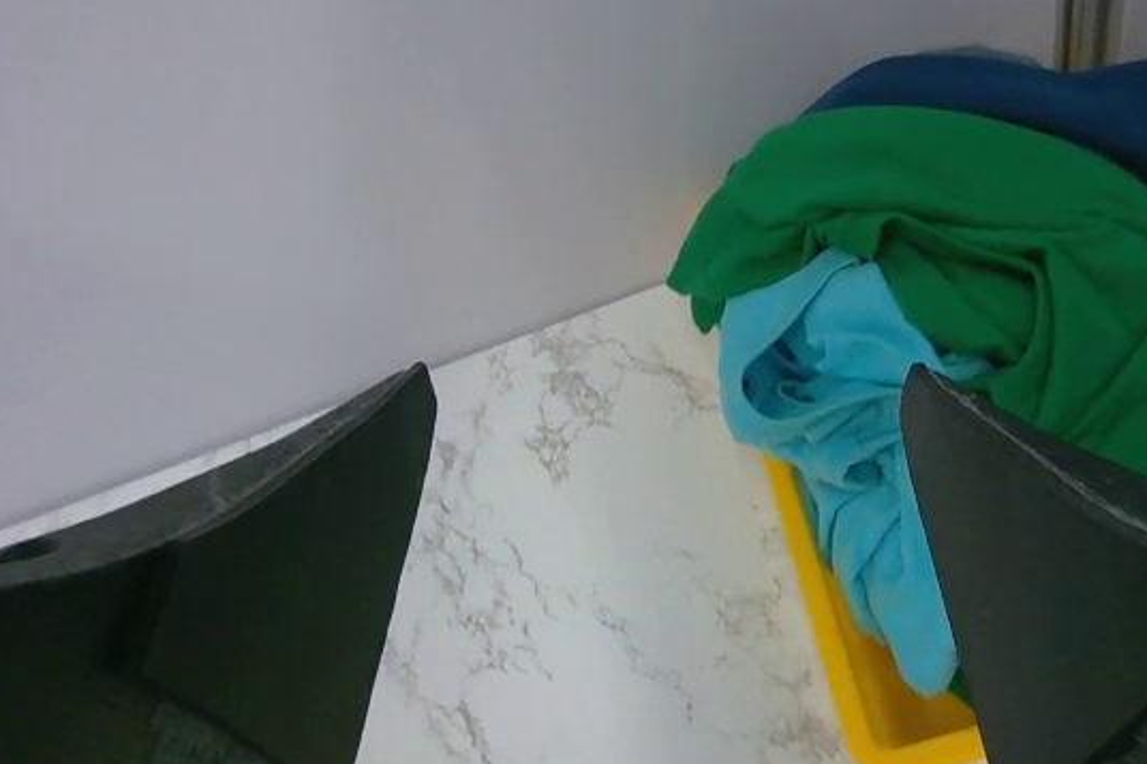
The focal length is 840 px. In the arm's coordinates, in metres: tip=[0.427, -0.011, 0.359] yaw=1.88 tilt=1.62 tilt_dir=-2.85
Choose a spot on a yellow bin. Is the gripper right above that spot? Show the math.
Yellow bin: pixel (904, 737)
Going straight down, the gripper lands: below the picture
Offset right in the picture ≈ 0.017 m
Offset up in the picture ≈ 0.013 m
Picture right, in the arm's axes = (cos(yaw), sin(yaw)) = (cos(1.88), sin(1.88)) = (-0.304, 0.953)
Picture up, in the arm's axes = (-sin(yaw), cos(yaw)) = (-0.953, -0.304)
Move = offset right × picture right + offset up × picture up = 0.017 × (-0.304, 0.953) + 0.013 × (-0.953, -0.304) = (-0.018, 0.012) m
Target = tip + move = (0.427, -0.011) + (-0.018, 0.012) = (0.409, 0.001) m
Length of the move = √((-0.018)² + 0.012²) = 0.022 m
Lined up (within 0.02 m)? 0.022 ≥ 0.02, so no
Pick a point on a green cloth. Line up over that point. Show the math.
Green cloth: pixel (1137, 341)
Going straight down, the gripper lands: below the picture
Offset right in the picture ≈ 0.135 m
Offset up in the picture ≈ 0.109 m
Picture right, in the arm's axes = (cos(yaw), sin(yaw)) = (cos(1.88), sin(1.88)) = (-0.304, 0.953)
Picture up, in the arm's axes = (-sin(yaw), cos(yaw)) = (-0.953, -0.304)
Move = offset right × picture right + offset up × picture up = 0.135 × (-0.304, 0.953) + 0.109 × (-0.953, -0.304) = (-0.145, 0.096) m
Target = tip + move = (0.427, -0.011) + (-0.145, 0.096) = (0.282, 0.085) m
Length of the move = √((-0.145)² + 0.096²) = 0.174 m
Lined up already (within 0.02 m)? 0.174 ≥ 0.02, so no
